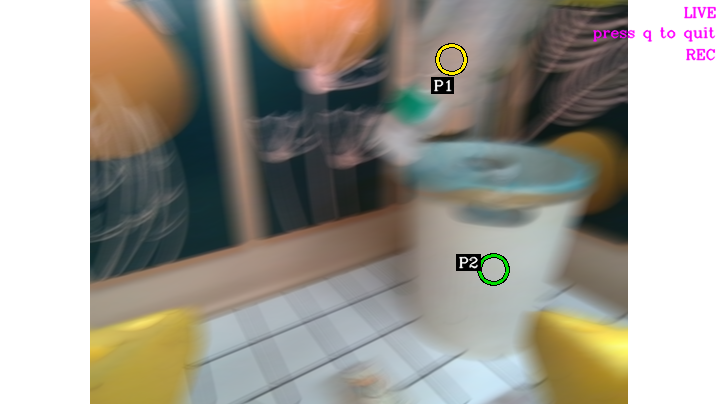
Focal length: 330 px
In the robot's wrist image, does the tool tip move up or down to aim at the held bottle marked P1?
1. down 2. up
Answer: 2.
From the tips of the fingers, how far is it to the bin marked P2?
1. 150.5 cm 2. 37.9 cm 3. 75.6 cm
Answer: 2.
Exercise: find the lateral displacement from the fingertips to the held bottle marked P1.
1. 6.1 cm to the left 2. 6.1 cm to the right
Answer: 2.
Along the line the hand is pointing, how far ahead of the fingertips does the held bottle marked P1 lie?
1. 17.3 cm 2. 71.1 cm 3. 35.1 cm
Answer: 1.
